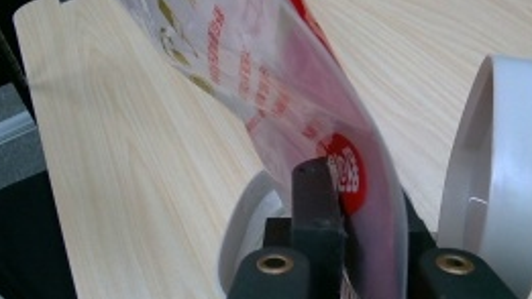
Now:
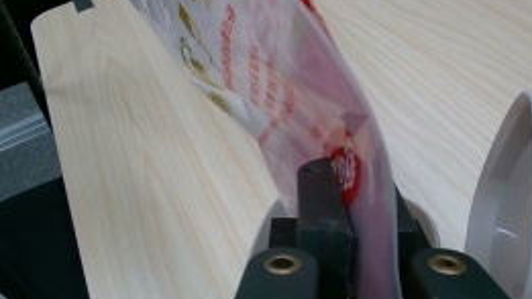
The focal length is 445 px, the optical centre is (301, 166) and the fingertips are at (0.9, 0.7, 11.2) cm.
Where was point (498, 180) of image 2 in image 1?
[470, 149]
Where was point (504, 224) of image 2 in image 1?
[477, 193]
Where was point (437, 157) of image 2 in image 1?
[420, 138]
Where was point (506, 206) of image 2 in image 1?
[479, 174]
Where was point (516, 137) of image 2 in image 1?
[485, 105]
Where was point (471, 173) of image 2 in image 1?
[448, 147]
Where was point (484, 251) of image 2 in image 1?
[458, 221]
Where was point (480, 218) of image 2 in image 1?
[454, 189]
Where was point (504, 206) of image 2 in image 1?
[477, 175]
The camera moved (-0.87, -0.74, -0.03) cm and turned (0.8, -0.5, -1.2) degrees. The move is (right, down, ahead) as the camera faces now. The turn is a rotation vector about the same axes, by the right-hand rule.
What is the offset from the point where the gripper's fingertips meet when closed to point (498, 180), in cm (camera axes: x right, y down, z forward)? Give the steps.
In image 1: (470, 149)
Lens distortion: small
With the camera's turn undone = (470, 149) rotated by (-0.8, 0.5, 1.2) degrees = (475, 159)
Parallax in x = 475 - 498 = -23 px
Pixels from centre = 475 - 301 = 174 px
Depth = (focal length · move right - pixels from centre · move ahead) / parallax = (445 · (-0.87) - 174 · (-0.03)) / (-23) = (-387.15 - (-5.22)) / (-23) = -381.93 / (-23) = 16.6 cm
Right of the camera = (x - centre x) · depth / focal length = (498 - 301) · 16.6 / 445 = 7.3 cm
Down from the camera = (y - centre y) · depth / focal length = (180 - 166) · 16.6 / 445 = 0.5 cm
Offset = (right, down, depth) - fingertips = (7.3, 0.5, 16.6) - (0.9, 0.7, 11.2) = (6.4, -0.2, 5.4) cm
Between the fingers? no
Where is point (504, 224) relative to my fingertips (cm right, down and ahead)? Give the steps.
In image 1: (477, 193)
Lens distortion: small
With the camera's turn undone = (477, 193) rotated by (-0.8, 0.5, 1.2) degrees = (481, 203)
Parallax in x = 481 - 504 = -23 px
Pixels from centre = 481 - 301 = 180 px
Depth = (focal length · move right - pixels from centre · move ahead) / parallax = (445 · (-0.87) - 180 · (-0.03)) / (-23) = (-387.15 - (-5.4)) / (-23) = -381.75 / (-23) = 16.6 cm
Right of the camera = (x - centre x) · depth / focal length = (504 - 301) · 16.6 / 445 = 7.6 cm
Down from the camera = (y - centre y) · depth / focal length = (224 - 166) · 16.6 / 445 = 2.2 cm
Offset = (right, down, depth) - fingertips = (7.6, 2.2, 16.6) - (0.9, 0.7, 11.2) = (6.7, 1.5, 5.4) cm
Between the fingers? no
